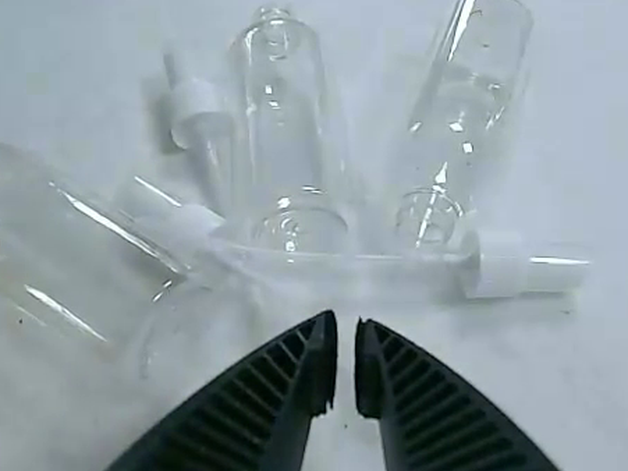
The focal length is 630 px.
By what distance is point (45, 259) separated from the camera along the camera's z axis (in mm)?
220

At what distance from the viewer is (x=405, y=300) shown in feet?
0.698

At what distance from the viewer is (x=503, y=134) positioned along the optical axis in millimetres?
258

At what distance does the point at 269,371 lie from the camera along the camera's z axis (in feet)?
0.388

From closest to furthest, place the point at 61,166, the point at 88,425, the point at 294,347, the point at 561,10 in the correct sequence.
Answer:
the point at 294,347, the point at 88,425, the point at 61,166, the point at 561,10

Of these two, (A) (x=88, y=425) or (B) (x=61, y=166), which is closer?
(A) (x=88, y=425)

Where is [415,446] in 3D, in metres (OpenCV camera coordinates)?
(0.016, 0.033, 0.095)

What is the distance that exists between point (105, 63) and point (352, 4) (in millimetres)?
116

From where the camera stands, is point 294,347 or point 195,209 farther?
point 195,209

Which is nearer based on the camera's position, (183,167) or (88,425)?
(88,425)

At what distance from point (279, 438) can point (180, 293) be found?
0.385 feet

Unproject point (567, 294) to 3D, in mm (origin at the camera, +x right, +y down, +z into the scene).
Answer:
(90, 21, 215)

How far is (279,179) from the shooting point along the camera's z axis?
24.1 centimetres

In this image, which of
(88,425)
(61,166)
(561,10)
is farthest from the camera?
(561,10)

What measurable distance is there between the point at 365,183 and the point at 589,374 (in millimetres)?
105

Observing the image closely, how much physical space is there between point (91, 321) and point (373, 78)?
0.152 m

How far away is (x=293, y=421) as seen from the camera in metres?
0.112

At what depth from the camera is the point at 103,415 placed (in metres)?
0.192

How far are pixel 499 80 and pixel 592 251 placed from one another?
3.70 inches

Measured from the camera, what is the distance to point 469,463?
0.293ft

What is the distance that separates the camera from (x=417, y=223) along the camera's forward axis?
23.1 cm

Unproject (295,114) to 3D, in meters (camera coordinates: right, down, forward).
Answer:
(-0.007, -0.049, 0.261)

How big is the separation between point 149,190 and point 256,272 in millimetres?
53
